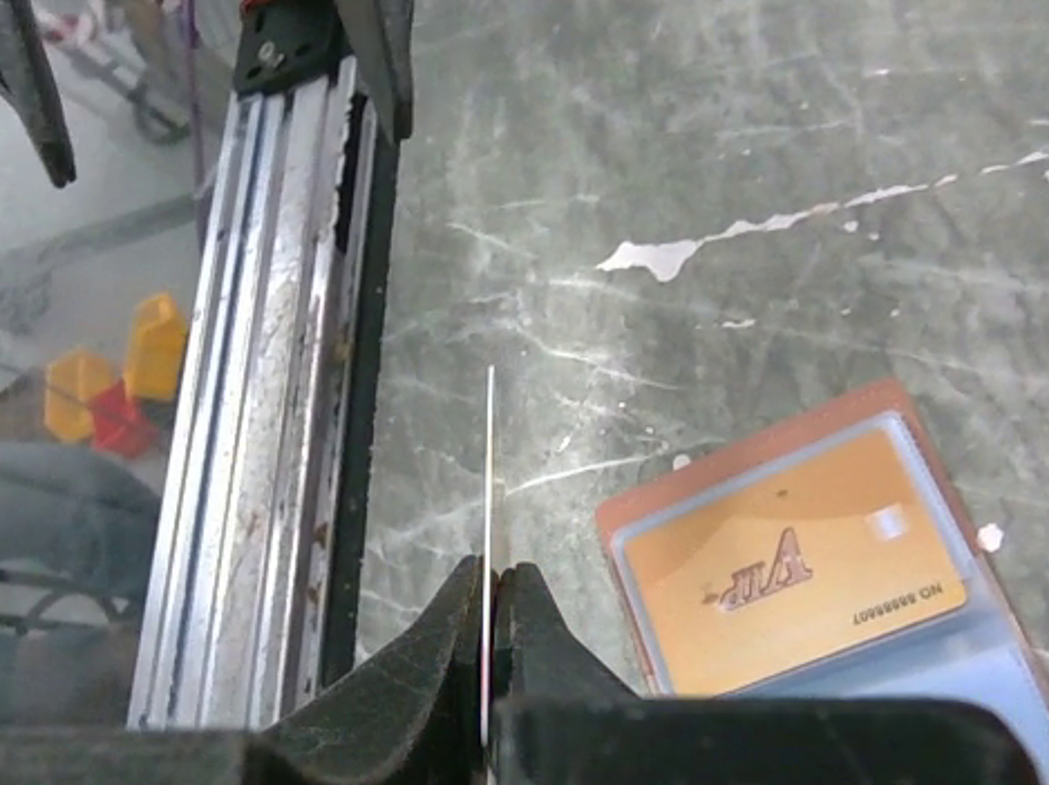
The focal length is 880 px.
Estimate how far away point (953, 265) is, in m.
0.270
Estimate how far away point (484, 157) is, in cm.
38.1
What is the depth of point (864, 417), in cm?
26.0
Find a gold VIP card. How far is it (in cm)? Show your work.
Location: (817, 557)
Endpoints: (651, 632), (926, 512)
Apparent span = √((926 − 651)² + (632 − 512)²) = 300 px
Real span ≈ 8.6 cm
Depth = focal length × real span / apparent span = 880 × 8.6 / 300 = 25.2 cm
